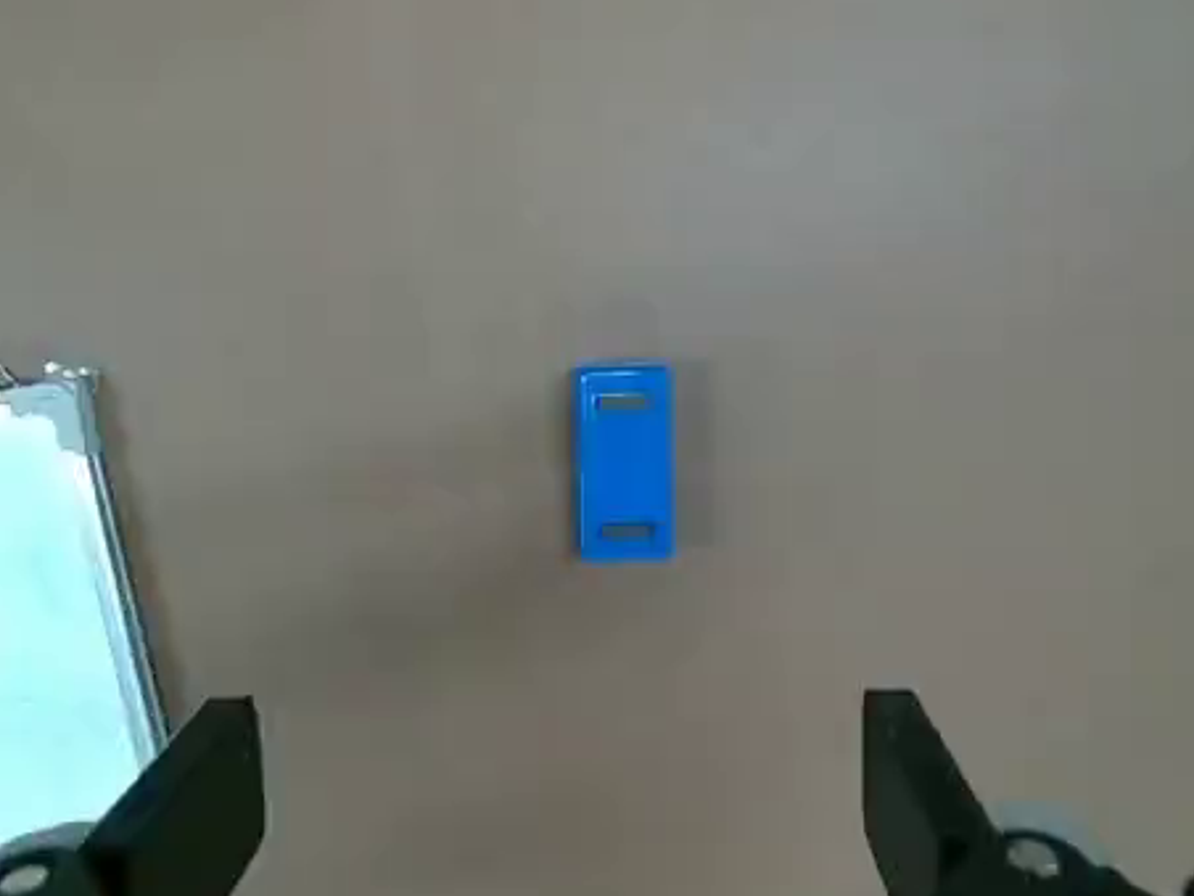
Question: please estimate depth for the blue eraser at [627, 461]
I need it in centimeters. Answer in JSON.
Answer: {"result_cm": 56.4}

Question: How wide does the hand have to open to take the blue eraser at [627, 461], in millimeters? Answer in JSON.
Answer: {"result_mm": 54}

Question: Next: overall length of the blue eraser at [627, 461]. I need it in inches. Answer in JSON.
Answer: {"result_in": 4.4}

